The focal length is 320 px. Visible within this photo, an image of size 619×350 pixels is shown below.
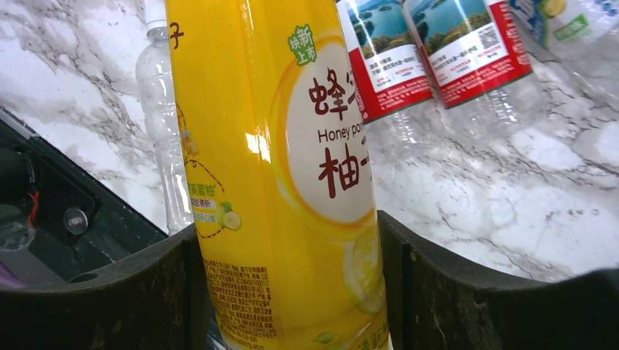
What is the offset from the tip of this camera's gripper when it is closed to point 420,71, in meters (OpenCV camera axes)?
(0.086, -0.096, 0.082)

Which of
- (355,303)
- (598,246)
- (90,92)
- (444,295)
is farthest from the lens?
(90,92)

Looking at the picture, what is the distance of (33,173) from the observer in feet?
1.114

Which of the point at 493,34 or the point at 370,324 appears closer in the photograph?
the point at 370,324

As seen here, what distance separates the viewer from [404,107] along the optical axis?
0.226 metres

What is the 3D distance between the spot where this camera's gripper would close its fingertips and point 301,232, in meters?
0.061

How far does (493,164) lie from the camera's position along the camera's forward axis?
11.05 inches

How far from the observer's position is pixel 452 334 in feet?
0.220

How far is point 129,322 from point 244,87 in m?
0.061

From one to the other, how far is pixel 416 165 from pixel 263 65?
0.237 metres

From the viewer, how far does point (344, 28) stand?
0.227m

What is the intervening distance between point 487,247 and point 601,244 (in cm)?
9.4

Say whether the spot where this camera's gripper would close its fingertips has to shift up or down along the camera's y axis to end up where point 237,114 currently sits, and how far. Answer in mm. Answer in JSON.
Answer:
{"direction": "up", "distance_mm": 35}

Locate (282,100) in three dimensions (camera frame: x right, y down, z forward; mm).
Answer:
(-8, -20, 83)

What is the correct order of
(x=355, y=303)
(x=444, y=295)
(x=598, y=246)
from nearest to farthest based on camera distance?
(x=444, y=295), (x=355, y=303), (x=598, y=246)

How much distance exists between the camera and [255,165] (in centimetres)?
8.4

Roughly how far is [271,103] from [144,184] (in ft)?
1.009

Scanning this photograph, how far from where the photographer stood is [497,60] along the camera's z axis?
0.695 ft

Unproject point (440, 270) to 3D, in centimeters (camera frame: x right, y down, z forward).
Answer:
(3.1, 2.3, 7.7)

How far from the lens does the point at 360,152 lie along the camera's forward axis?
0.332ft

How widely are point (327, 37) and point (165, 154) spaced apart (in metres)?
0.283

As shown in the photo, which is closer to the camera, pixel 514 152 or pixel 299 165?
pixel 299 165

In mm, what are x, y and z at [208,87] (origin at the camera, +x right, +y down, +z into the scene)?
(-27, -24, 84)

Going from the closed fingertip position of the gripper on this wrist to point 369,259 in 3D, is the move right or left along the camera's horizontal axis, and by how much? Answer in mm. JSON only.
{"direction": "right", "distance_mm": 26}

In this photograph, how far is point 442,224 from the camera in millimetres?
295

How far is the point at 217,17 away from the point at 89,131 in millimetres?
337
